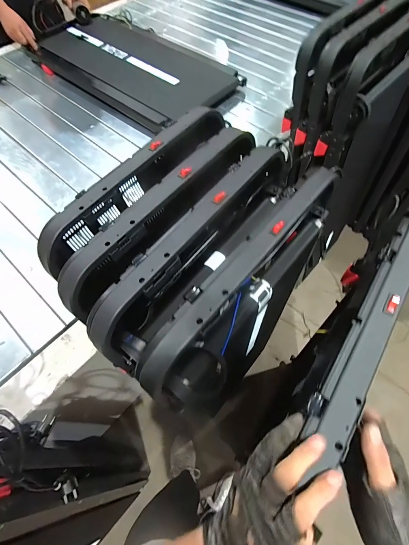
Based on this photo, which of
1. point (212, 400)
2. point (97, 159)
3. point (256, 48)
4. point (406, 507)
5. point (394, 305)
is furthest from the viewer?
point (256, 48)

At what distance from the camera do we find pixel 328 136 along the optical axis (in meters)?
0.80

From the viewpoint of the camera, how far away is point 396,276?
1.190 ft

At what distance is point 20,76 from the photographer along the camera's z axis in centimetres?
130.7

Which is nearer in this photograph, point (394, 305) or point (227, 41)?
point (394, 305)

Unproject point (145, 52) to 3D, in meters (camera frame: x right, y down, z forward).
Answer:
(-0.273, -1.014, 1.275)

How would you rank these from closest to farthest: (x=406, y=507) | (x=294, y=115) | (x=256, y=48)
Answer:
(x=406, y=507) < (x=294, y=115) < (x=256, y=48)

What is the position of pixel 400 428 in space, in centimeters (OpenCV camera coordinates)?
(95.8, 75.9, 135.4)

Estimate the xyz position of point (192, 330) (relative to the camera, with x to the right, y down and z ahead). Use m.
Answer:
(-0.015, 0.071, 0.339)

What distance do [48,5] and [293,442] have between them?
7.018ft

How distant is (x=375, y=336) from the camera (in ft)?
1.08

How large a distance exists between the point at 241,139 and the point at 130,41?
1.24 meters

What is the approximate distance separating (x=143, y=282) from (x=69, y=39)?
154.0 centimetres

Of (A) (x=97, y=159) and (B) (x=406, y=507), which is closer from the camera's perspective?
(B) (x=406, y=507)

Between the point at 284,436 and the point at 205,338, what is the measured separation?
18.6cm

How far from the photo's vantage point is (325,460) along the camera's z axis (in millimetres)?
270

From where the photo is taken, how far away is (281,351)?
1.26 m

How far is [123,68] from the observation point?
1.21 m

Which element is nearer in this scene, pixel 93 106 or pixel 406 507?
pixel 406 507

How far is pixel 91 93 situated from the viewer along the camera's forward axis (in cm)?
121.4

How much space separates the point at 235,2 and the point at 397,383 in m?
2.36

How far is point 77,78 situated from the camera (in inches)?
48.67

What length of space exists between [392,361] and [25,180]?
191.7cm
